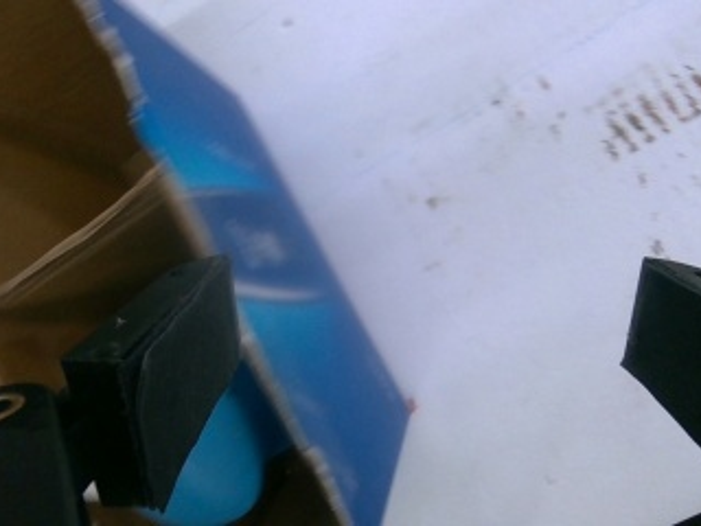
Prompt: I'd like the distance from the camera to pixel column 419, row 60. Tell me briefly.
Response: About 12.1 inches.

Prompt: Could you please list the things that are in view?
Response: In view are an open cardboard box with a blue printed side, a smooth blue object inside it, a white surface with brown marks, and the black jaws of a gripper.

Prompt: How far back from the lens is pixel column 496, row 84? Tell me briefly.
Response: Looks like 11.7 inches.

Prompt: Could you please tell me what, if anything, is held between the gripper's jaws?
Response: Nothing appears to be held between the gripper's jaws.

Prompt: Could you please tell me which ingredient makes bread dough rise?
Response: Yeast

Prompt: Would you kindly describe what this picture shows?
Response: A robot gripper's dark jaws are positioned over an open cardboard box with a blue printed side, which sits on a white, stained surface and has a smooth blue object inside.

